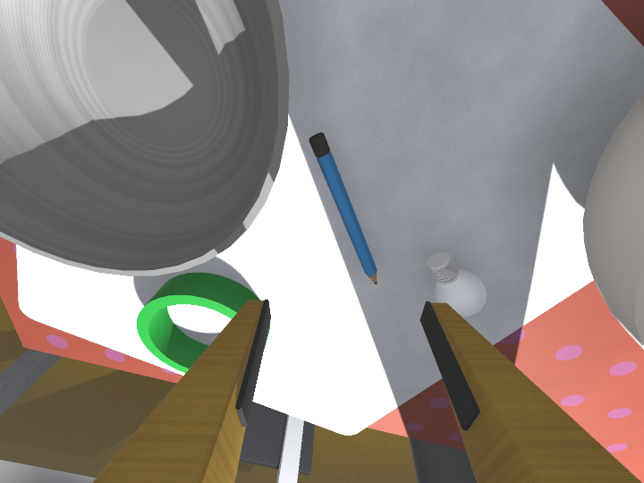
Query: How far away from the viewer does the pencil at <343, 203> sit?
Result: Around 14.6 cm.
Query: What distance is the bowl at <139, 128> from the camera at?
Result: 13.6 cm.
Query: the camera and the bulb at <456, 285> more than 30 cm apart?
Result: Nope.
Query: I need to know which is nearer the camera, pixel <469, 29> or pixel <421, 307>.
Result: I'd say pixel <469, 29>.
